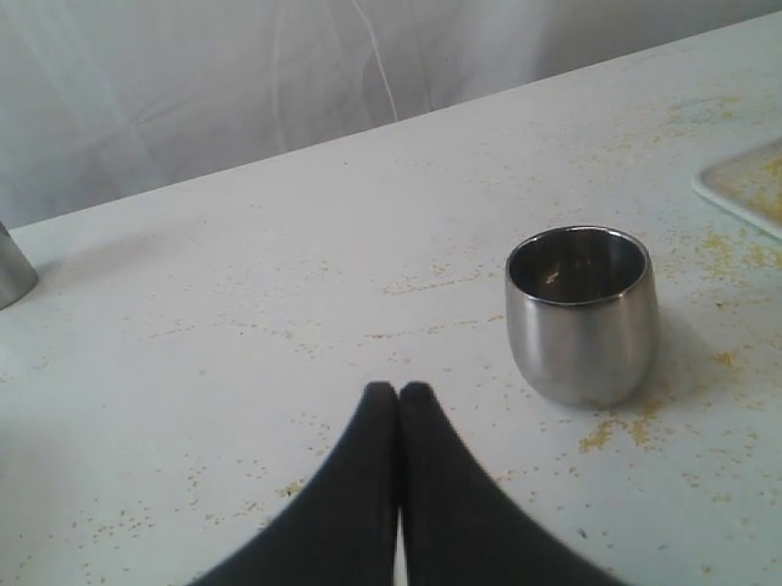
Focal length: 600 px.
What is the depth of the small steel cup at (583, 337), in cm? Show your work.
Physical size ≈ 9.1 cm
Opposite edges: (578, 226), (587, 405)
Size in the image = sqrt((587 - 578)^2 + (405 - 226)^2) = 179 px
Depth = focal length * physical size / size in the image = 600 * 9.1 / 179 = 30.5 cm
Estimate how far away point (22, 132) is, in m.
0.77
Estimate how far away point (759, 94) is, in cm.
55.9
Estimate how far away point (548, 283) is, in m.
0.33
